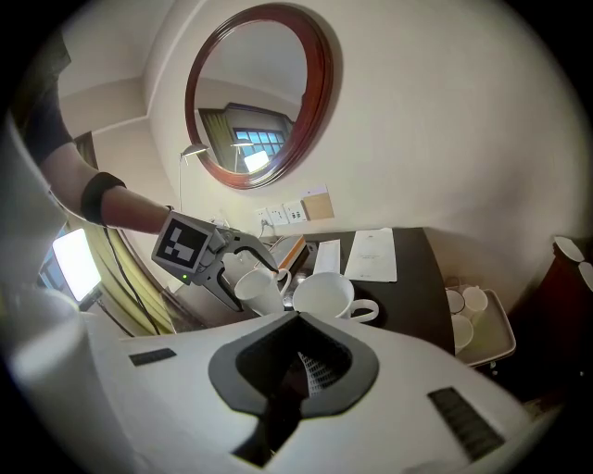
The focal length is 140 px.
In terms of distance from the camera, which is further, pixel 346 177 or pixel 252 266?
pixel 252 266

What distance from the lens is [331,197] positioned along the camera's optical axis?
0.45 meters

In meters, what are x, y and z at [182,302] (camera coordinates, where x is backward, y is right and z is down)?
(-0.435, -0.459, 0.251)

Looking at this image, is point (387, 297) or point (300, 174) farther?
point (300, 174)

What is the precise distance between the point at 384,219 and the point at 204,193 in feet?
3.38

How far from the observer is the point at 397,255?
0.970ft

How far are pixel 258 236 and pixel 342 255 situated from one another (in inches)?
20.61

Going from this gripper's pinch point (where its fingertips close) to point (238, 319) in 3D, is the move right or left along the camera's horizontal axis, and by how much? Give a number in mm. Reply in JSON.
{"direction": "left", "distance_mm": 140}

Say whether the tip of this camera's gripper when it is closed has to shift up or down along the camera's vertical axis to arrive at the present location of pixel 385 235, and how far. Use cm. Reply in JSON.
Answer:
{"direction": "up", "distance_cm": 6.5}

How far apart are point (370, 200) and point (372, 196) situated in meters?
0.01

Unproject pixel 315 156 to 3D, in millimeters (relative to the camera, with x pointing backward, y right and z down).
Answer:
(-399, 54, -260)

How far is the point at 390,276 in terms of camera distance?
259 millimetres

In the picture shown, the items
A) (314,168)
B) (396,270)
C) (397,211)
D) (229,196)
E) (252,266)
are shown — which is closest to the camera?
(396,270)

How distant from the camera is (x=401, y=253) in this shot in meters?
0.30

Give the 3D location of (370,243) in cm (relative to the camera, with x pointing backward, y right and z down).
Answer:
(-37.0, 20.4, 1.3)

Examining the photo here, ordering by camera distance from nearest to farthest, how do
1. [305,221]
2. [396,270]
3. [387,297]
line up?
1. [387,297]
2. [396,270]
3. [305,221]

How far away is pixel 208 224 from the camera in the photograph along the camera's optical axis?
0.569ft

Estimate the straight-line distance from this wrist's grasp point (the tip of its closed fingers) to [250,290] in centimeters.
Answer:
19.1

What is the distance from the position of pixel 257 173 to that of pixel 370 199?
0.42m

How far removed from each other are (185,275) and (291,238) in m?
0.36

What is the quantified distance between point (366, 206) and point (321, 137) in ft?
0.83

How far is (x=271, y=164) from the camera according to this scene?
460 millimetres

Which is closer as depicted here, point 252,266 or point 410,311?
point 410,311

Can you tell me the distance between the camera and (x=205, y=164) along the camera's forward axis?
2.031 feet

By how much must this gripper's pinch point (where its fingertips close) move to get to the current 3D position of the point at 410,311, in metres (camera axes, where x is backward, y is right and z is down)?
(-0.076, 0.198, 0.069)

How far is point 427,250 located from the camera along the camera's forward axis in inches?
10.44

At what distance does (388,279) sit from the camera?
25.5 centimetres
